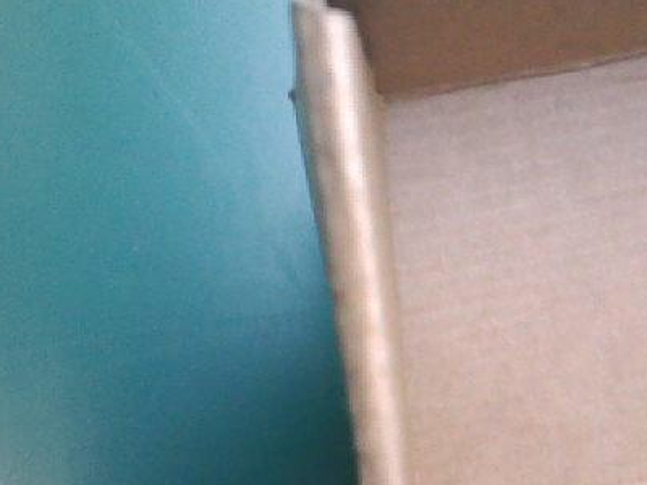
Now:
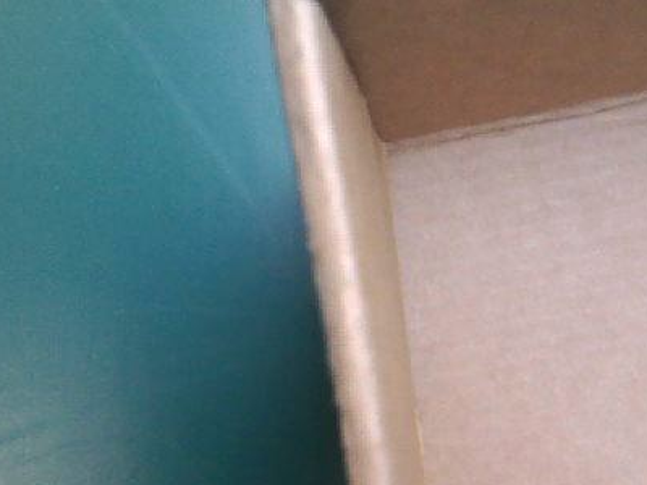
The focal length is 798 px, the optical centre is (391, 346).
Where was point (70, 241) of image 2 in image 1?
[126, 234]
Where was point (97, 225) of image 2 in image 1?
[147, 223]
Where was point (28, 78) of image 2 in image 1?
[100, 116]
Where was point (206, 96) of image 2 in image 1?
[230, 131]
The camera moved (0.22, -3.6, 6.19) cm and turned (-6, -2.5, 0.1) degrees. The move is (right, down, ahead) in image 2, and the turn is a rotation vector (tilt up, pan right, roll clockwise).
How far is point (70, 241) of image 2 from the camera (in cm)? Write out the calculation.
In image 1: (126, 234)
Lens distortion: small
Without the rotation = (126, 234) rotated by (6, 2.5, -0.1) degrees = (159, 150)
Parallax in y = 150 − 241 = -91 px
Pixels from centre = 150 − 346 = -196 px
Depth = (focal length × move down − pixels from centre × move ahead) ÷ parallax = (798 × (-3.6) − (-196) × 6.19) ÷ (-91) = (-2872.8 − (-1213.24)) ÷ (-91) = -1659.56 ÷ (-91) = 18.2 cm
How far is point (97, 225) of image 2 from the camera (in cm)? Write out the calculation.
In image 1: (147, 223)
Lens distortion: small
Without the rotation = (147, 223) rotated by (6, 2.5, -0.1) degrees = (179, 138)
Parallax in y = 138 − 225 = -87 px
Pixels from centre = 138 − 346 = -208 px
Depth = (focal length × move down − pixels from centre × move ahead) ÷ parallax = (798 × (-3.6) − (-208) × 6.19) ÷ (-87) = (-2872.8 − (-1287.52)) ÷ (-87) = -1585.28 ÷ (-87) = 18.2 cm
